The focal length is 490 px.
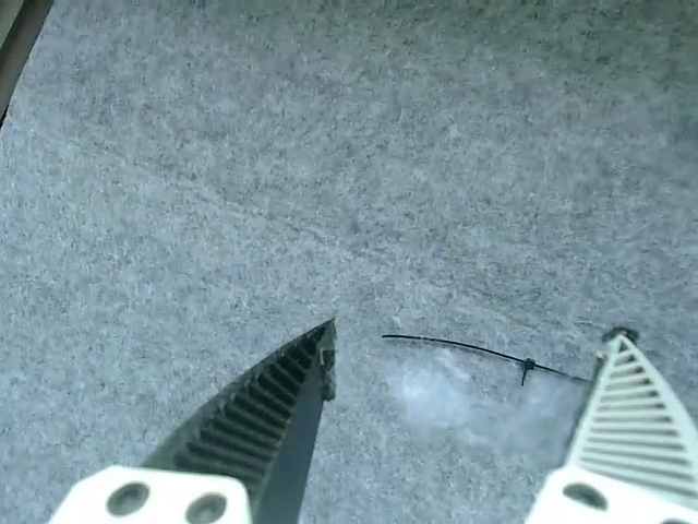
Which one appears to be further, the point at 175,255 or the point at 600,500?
the point at 175,255

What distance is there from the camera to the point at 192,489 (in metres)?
0.074

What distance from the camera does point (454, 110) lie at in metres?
0.273

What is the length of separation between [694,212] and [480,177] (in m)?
0.103

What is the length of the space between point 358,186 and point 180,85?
0.446ft

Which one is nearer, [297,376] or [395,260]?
[297,376]

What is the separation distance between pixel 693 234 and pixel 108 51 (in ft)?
1.191

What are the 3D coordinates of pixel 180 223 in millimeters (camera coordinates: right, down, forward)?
(-104, -23, 304)

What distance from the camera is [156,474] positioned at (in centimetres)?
7.6

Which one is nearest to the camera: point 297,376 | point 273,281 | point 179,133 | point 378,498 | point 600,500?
point 600,500

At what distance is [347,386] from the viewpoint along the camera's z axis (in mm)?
270

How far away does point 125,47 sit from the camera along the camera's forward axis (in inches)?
12.89

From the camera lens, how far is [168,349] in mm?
296

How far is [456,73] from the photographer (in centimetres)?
27.5

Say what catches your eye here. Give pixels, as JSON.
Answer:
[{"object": "black zip tie", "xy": [528, 365]}]

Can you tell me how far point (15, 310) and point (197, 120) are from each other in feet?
0.567

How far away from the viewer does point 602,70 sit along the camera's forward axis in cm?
25.7

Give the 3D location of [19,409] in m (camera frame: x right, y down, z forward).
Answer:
(-0.210, 0.095, 0.314)
